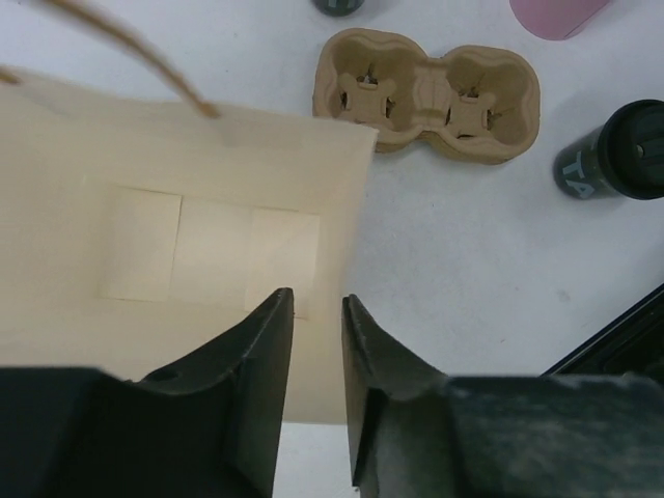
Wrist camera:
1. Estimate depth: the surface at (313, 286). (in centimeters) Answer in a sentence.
From the lens, the surface at (313, 286) is about 43 centimeters away.
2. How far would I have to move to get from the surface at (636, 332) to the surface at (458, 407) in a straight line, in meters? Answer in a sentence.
The distance from the surface at (636, 332) to the surface at (458, 407) is 0.54 meters.
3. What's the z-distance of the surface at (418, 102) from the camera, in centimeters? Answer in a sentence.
The surface at (418, 102) sits 38 centimeters from the camera.
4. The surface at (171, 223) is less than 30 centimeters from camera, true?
no
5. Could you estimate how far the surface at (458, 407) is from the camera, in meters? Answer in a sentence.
Along the camera's viewing axis, the surface at (458, 407) is 0.03 meters out.
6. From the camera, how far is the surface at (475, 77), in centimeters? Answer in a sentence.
In this image, the depth of the surface at (475, 77) is roughly 40 centimeters.
